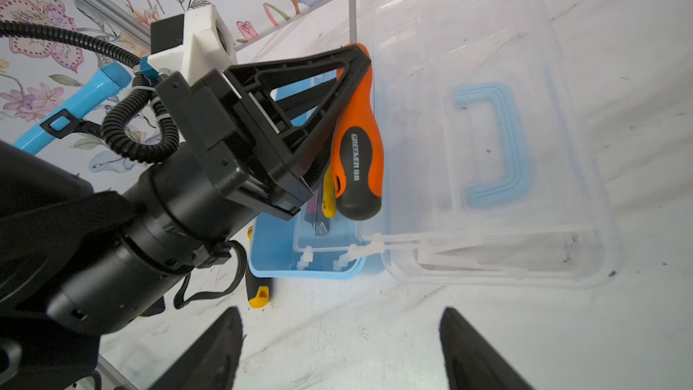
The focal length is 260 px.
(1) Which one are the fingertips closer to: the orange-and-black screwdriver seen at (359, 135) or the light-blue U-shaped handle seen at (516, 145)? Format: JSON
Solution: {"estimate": "orange-and-black screwdriver"}
